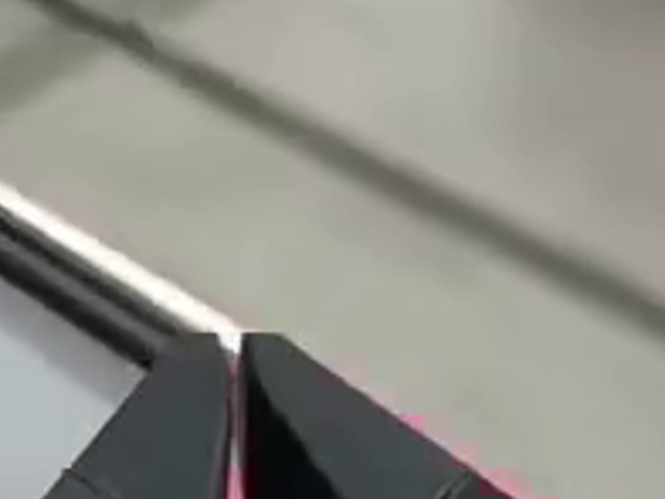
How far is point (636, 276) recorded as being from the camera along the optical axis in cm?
178.4

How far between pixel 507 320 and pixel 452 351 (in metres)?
0.112

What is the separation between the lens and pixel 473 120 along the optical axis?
78.83 inches

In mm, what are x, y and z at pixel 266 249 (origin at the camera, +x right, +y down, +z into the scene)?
(-106, -1, 1686)

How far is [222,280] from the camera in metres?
1.623

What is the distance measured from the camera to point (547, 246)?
1798 millimetres

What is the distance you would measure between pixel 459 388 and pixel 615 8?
43.79 inches

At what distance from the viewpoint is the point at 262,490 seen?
9.5 centimetres

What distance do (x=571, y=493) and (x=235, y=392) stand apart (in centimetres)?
143.4

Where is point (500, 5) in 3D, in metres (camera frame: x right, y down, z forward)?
(0.329, -0.497, 2.290)

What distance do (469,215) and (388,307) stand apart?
262mm

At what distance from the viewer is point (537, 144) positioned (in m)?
1.982

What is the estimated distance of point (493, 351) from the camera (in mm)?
1615

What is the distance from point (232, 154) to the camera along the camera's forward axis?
1.832 meters

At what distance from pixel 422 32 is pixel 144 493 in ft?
7.084

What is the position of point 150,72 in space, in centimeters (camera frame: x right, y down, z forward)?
(-33.3, -32.2, 196.4)

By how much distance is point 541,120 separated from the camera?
6.669 feet
